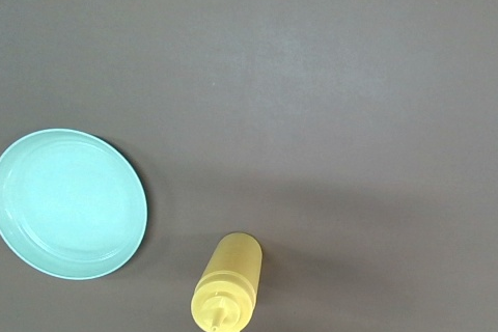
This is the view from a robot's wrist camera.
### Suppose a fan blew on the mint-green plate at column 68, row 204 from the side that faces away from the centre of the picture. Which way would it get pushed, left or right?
Right

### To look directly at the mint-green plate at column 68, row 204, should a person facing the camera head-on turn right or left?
Right

